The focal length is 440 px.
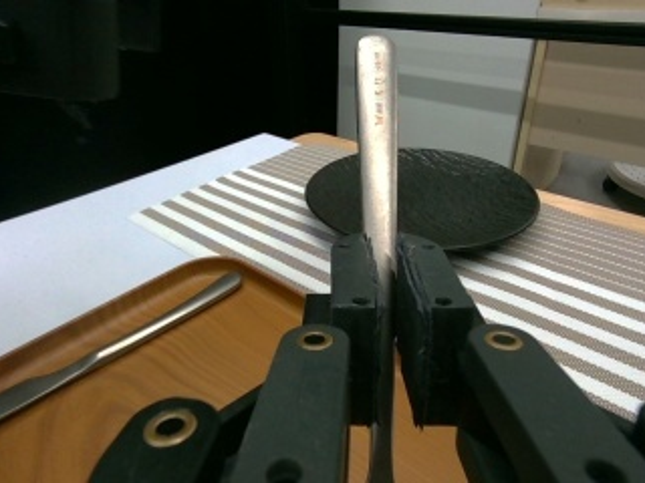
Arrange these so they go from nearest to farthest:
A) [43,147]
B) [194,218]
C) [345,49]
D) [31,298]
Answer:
[31,298] < [194,218] < [43,147] < [345,49]

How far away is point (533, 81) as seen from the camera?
128.1 centimetres

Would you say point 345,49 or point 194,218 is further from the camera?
point 345,49

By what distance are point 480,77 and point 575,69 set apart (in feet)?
0.88

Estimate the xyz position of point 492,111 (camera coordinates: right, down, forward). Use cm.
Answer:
(54.7, -41.6, 137.3)

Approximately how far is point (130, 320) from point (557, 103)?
1.36 m

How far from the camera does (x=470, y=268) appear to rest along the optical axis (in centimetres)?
32.5

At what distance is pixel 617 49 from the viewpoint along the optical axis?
1112 millimetres

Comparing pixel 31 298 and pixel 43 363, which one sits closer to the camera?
pixel 43 363

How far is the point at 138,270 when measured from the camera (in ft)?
1.13

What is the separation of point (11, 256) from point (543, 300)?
41.2 centimetres

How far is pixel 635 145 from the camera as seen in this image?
118.3 cm

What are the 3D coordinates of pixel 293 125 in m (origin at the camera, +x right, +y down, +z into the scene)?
(-0.095, -0.386, 1.466)

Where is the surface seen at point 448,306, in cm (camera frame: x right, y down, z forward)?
(2.1, 1.1, 7.1)

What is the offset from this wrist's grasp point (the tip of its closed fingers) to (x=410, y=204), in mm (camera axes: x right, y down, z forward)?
(67, -41, 290)

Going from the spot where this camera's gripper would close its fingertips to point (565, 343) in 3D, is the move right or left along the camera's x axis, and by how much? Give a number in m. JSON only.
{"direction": "right", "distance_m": 0.133}

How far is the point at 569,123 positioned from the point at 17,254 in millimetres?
1388

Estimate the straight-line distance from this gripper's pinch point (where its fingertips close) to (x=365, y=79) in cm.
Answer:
5.4

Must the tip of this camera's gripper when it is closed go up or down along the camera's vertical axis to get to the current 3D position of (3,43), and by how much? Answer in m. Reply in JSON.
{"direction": "up", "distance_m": 0.048}

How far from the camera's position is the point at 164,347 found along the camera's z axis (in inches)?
10.56

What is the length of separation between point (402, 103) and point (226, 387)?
1488mm

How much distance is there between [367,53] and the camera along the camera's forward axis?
129 millimetres

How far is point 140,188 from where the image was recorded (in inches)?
18.69

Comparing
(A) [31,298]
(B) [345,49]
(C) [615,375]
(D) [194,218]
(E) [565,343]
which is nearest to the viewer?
(C) [615,375]

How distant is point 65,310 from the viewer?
0.31m

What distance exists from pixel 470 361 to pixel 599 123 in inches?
56.51
